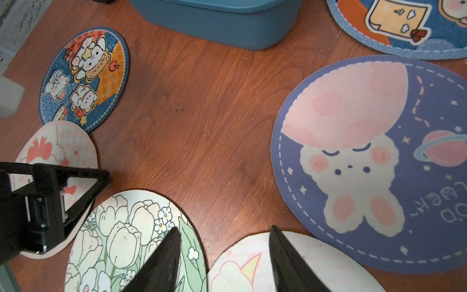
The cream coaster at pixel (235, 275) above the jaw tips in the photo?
No.

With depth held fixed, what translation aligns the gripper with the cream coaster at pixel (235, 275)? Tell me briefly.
About 0.007 m to the right and 0.083 m down.

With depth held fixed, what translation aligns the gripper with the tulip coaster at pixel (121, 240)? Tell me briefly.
About 0.122 m to the left and 0.089 m down.

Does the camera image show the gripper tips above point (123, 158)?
No.

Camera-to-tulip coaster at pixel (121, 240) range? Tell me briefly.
0.188 m from the camera.

